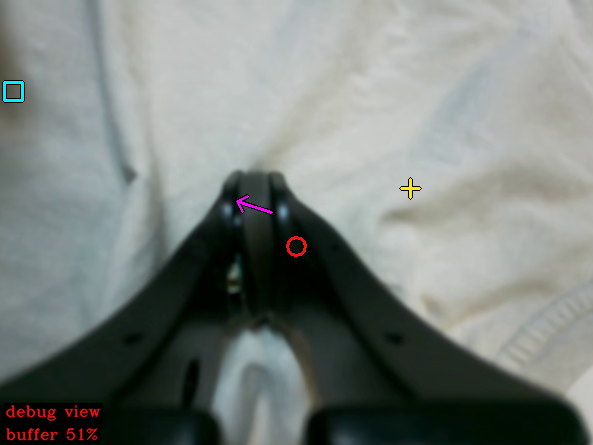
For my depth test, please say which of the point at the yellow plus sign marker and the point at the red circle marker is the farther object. point at the yellow plus sign marker
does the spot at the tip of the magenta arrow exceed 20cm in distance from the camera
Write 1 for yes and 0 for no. 0
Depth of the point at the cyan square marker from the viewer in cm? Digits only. 11.7
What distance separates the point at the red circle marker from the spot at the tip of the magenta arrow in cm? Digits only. 2.3
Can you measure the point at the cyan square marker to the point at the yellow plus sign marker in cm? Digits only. 15.7
